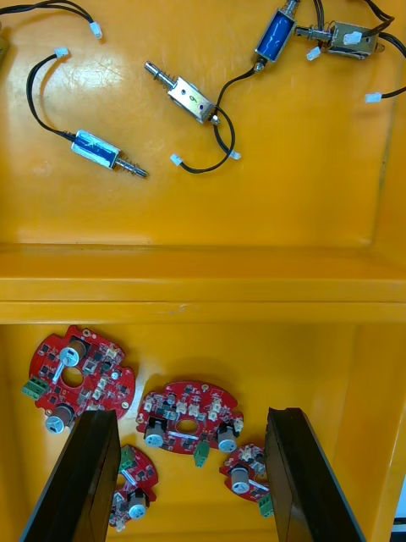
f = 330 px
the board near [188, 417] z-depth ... 29.2 centimetres
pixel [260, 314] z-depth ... 20.8 centimetres
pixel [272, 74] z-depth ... 22.8 centimetres
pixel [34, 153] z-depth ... 23.5 centimetres
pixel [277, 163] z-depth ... 24.6 centimetres
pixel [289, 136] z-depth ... 24.1 centimetres
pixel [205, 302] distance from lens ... 20.4 centimetres
